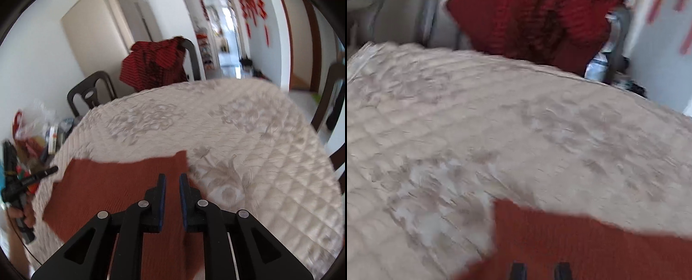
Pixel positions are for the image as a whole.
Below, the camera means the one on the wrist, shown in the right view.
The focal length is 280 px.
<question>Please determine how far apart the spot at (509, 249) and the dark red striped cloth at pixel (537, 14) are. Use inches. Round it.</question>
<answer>24</answer>
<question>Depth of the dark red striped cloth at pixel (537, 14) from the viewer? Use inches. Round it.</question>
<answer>26</answer>
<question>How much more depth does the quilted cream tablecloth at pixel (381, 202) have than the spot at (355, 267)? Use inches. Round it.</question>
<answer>2</answer>
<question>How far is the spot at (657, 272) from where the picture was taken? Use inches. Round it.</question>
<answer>7</answer>
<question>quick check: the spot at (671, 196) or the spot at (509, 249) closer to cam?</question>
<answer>spot at (509, 249)</answer>
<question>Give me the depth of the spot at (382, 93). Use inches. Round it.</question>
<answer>13</answer>
